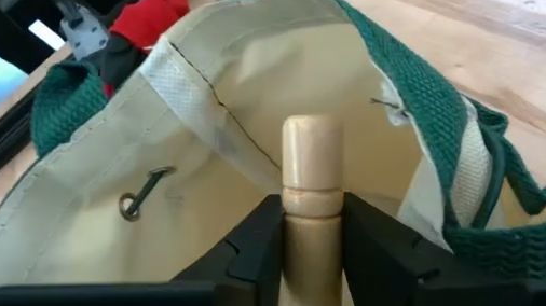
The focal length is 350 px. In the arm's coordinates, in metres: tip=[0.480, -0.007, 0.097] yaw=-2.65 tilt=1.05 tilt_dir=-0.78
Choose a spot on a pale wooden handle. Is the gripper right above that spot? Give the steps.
Pale wooden handle: at (312, 131)
Going straight down, the gripper lands at: (305, 205)
Error right in the picture ≈ 0.014 m
Error up in the picture ≈ 0.006 m
Picture right, in the arm's axes = (cos(yaw), sin(yaw)) = (cos(-2.65), sin(-2.65)) = (-0.882, -0.472)
Picture up, in the arm's axes = (-sin(yaw), cos(yaw)) = (0.472, -0.882)
Move = error right * picture right + error up * picture up = 0.014 * (-0.882, -0.472) + 0.006 * (0.472, -0.882) = (-0.010, -0.012) m
Goal = tip + move = (0.480, -0.007) + (-0.010, -0.012) = (0.470, -0.019) m
Length of the move = sqrt((-0.010)^2 + (-0.012)^2) = 0.016 m
Lined up (within 0.02 m)? 0.016 < 0.02, so yes
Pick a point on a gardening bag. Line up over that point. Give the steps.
Gardening bag: at (274, 54)
Going straight down, the gripper lands at: (305, 205)
Error right in the picture ≈ 0.003 m
Error up in the picture ≈ 0.043 m
Picture right, in the arm's axes = (cos(yaw), sin(yaw)) = (cos(-2.65), sin(-2.65)) = (-0.882, -0.472)
Picture up, in the arm's axes = (-sin(yaw), cos(yaw)) = (0.472, -0.882)
Move = error right * picture right + error up * picture up = 0.003 * (-0.882, -0.472) + 0.043 * (0.472, -0.882) = (0.018, -0.039) m
Goal = tip + move = (0.480, -0.007) + (0.018, -0.039) = (0.498, -0.046) m
Length of the move = sqrt(0.018^2 + (-0.039)^2) = 0.043 m
Lined up to begin with (within 0.02 m)? 0.043 >= 0.02, so no
